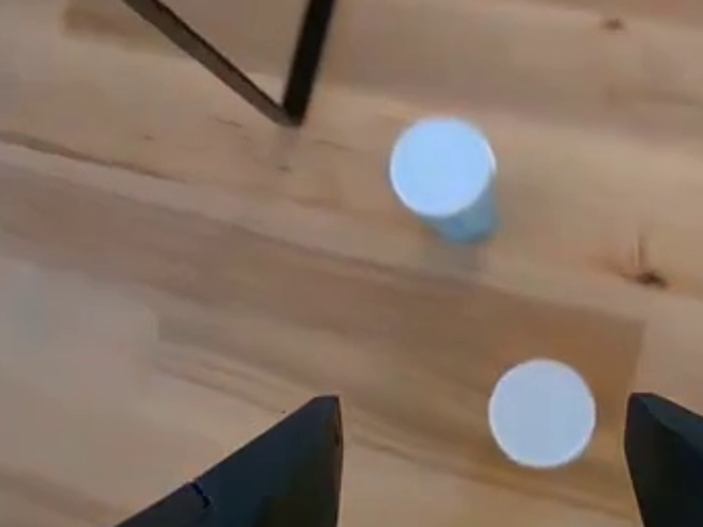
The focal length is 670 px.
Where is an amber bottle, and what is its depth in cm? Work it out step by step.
Position in the image: (544, 410)
Opposite edges: (542, 358), (542, 468)
Size in pixels = 468 − 358 = 110 px
Physical size ≈ 2.7 cm
Depth = focal length × physical size / size in pixels = 670 × 2.7 / 110 = 16.4 cm
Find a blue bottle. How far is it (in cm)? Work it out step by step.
Position in the image: (443, 168)
Opposite edges: (389, 179), (495, 179)
Size in pixels = 495 − 389 = 106 px
Physical size ≈ 2.7 cm
Depth = focal length × physical size / size in pixels = 670 × 2.7 / 106 = 17.1 cm
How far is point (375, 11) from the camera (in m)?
0.245
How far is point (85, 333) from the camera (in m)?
0.253
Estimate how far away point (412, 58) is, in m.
0.242
